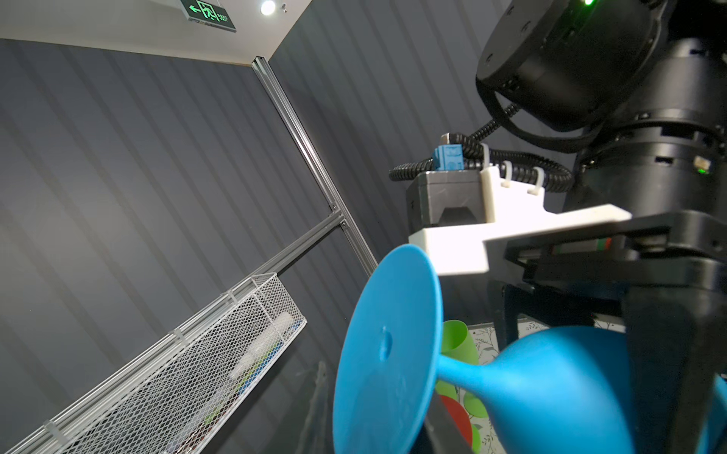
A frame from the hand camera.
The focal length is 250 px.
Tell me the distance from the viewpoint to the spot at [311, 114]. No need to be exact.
about 77 cm
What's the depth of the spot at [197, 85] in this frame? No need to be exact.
about 59 cm
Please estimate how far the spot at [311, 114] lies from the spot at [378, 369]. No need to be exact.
about 78 cm
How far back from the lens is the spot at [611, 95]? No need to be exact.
about 12 cm
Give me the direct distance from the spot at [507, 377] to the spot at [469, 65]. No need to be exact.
about 62 cm
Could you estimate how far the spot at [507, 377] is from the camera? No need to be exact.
about 10 cm
